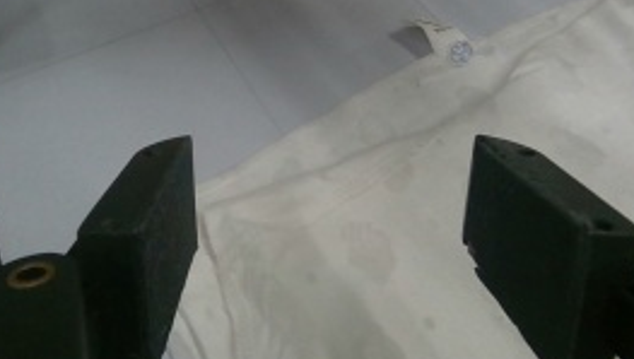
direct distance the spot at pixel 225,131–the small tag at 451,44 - 10.5cm
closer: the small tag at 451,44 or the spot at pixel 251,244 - the spot at pixel 251,244
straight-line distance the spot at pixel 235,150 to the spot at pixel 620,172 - 13.8cm
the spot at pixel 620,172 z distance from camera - 18.9cm
